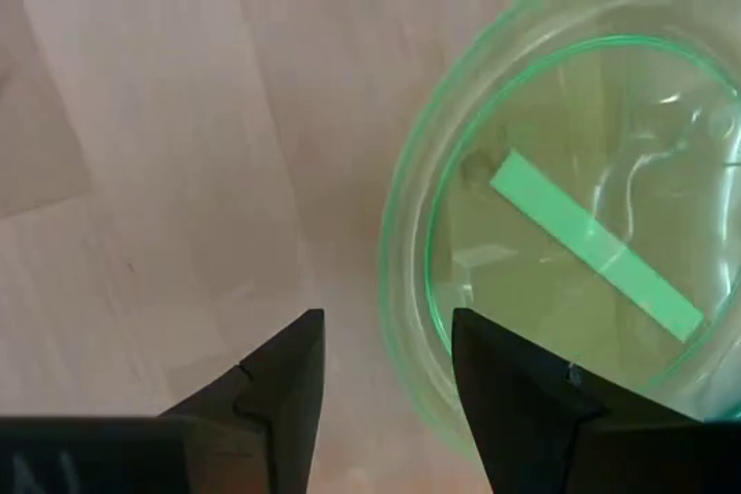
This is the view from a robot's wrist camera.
Q1. How far in front of the tool tip does the translucent lime-green plate at x=577, y=235 sit along the approach axis, ignoring sideways offset?
A: 3.7cm B: 16.4cm C: 7.8cm
A1. A

Q2. Give the lateral move that would center the gripper on the translucent lime-green plate at x=577, y=235.
A: left by 6.2cm B: right by 6.2cm
A2. B

